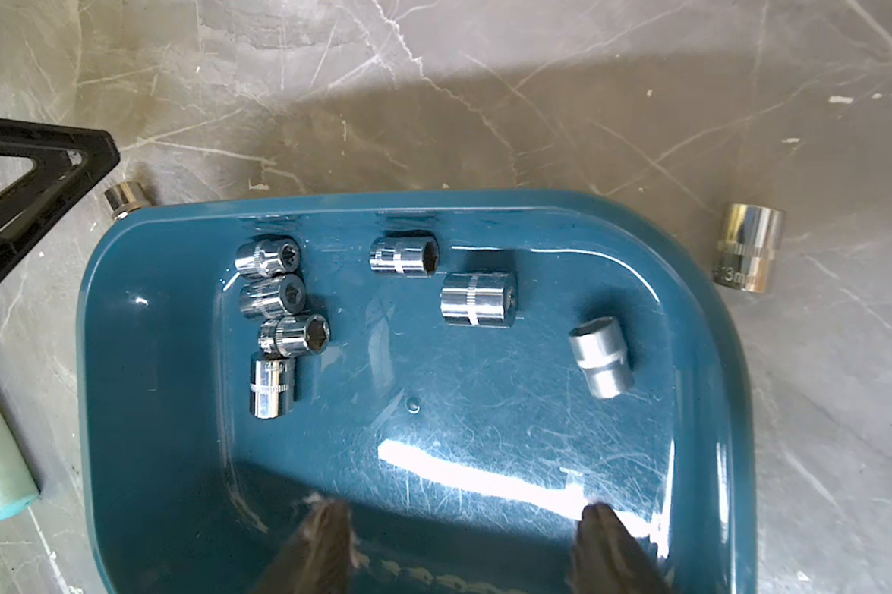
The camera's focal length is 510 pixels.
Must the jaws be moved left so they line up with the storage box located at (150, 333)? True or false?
True.
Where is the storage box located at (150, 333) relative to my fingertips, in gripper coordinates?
Left: 0.136 m; down: 0.052 m; forward: 0.126 m.
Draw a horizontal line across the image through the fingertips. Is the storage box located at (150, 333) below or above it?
Above.
